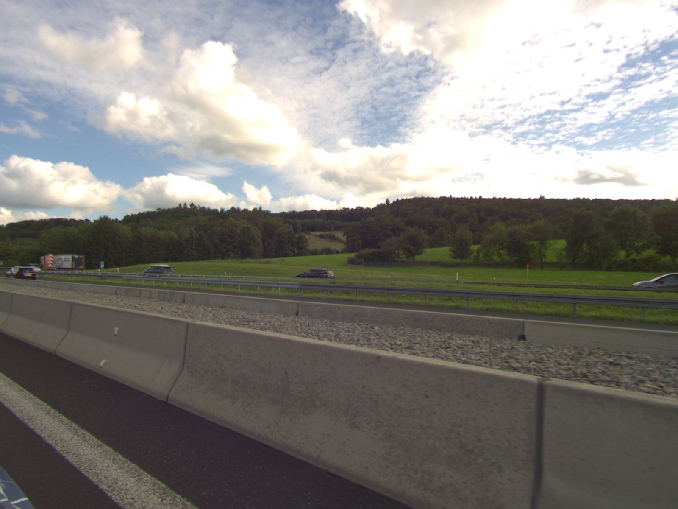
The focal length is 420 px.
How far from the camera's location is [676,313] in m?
16.7

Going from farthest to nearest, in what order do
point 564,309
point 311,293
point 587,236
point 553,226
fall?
1. point 553,226
2. point 587,236
3. point 311,293
4. point 564,309

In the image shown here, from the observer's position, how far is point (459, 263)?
7317 centimetres

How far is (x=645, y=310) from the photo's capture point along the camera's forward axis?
14.6m

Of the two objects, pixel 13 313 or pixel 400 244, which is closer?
pixel 13 313

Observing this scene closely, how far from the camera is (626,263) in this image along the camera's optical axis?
68195mm

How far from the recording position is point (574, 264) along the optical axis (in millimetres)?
72104

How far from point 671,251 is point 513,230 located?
26.1 metres

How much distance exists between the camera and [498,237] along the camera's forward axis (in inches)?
2883

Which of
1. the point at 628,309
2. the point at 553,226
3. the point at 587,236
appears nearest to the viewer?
the point at 628,309

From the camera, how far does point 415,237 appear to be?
77.7 metres

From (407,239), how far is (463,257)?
33.7 ft

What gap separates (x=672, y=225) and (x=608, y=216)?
37.7 ft

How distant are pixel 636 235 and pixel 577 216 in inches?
367

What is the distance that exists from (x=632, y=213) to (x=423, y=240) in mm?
33756

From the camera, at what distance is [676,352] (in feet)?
12.9

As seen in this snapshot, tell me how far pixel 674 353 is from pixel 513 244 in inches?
2909

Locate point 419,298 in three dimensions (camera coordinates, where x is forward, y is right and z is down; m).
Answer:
(23.27, 4.38, 2.33)

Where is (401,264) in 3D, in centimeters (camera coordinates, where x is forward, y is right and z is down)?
(7510, 1097, 168)

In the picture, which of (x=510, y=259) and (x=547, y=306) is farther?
(x=510, y=259)

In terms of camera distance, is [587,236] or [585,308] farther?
[587,236]

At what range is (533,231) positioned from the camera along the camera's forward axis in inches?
2918

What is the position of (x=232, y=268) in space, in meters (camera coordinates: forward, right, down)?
(76.42, -19.45, 2.50)
